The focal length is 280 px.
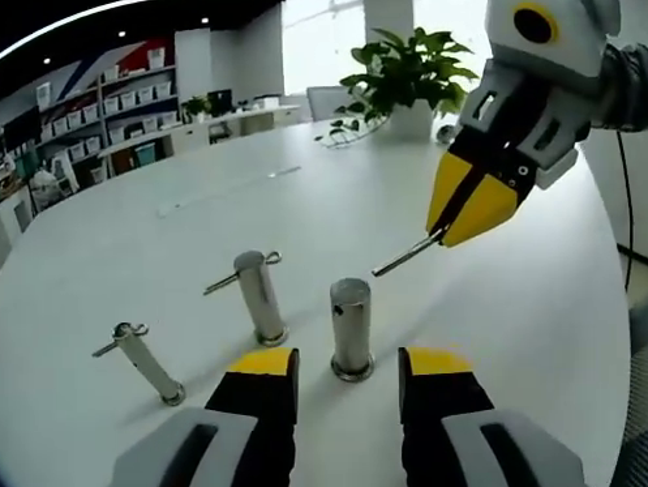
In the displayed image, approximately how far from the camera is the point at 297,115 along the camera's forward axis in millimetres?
3214

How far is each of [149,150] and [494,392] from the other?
481.7 cm

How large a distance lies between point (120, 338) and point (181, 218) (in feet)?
0.996

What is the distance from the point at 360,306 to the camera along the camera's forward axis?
12.3cm

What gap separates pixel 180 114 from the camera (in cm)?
409.3

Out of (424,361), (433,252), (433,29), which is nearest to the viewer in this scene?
(424,361)

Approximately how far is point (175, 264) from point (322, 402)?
0.217 metres

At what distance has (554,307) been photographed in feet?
0.551

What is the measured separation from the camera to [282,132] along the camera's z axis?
3.453 feet

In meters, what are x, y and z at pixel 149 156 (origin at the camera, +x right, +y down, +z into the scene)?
(-2.843, -1.348, 3.644)

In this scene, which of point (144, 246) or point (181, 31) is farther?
point (181, 31)

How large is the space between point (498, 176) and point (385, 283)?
131 millimetres

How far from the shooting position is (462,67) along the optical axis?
0.583 metres

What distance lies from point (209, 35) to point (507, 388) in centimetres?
608.4

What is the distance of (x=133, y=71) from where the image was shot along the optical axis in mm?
3269

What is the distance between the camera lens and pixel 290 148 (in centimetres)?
74.7

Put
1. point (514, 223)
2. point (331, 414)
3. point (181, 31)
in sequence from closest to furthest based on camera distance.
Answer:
point (331, 414) → point (514, 223) → point (181, 31)

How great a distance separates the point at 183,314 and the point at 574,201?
0.604 meters

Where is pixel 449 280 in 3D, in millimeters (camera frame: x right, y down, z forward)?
(108, 33, 221)

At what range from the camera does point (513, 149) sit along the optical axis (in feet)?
0.395

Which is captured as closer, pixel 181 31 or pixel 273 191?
pixel 273 191

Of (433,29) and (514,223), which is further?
(433,29)

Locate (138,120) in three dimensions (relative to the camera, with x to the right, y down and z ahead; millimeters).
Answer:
(-3252, -2039, 3640)
